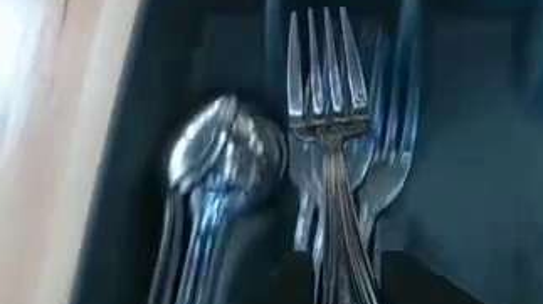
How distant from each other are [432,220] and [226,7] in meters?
0.142

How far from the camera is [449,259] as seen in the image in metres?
0.227

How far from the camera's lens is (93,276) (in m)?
0.222

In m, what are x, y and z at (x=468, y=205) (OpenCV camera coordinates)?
(0.086, 0.024, 0.232)

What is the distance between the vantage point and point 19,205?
0.938 feet

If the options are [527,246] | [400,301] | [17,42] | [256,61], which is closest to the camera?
[400,301]

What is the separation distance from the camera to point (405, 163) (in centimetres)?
23.6

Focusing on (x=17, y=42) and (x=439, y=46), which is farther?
(x=17, y=42)

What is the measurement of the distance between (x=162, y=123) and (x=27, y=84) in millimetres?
103

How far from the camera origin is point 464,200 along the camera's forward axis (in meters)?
0.234

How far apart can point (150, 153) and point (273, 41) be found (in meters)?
0.075

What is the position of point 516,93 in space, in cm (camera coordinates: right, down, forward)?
(11.1, -2.7, 24.2)

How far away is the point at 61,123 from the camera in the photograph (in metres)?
0.296

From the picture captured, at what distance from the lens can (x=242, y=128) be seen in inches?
9.67

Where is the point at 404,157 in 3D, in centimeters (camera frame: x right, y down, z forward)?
(5.8, 0.2, 23.7)

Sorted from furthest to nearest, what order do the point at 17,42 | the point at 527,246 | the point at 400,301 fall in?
the point at 17,42 > the point at 527,246 > the point at 400,301

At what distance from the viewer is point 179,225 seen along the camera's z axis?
0.242 m

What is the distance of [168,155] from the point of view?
0.248 m

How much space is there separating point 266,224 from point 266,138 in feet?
0.124

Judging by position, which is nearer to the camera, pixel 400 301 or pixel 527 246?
pixel 400 301

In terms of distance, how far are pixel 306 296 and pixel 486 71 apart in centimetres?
20.0

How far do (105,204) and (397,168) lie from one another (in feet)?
0.410

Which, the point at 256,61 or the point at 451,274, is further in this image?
the point at 256,61
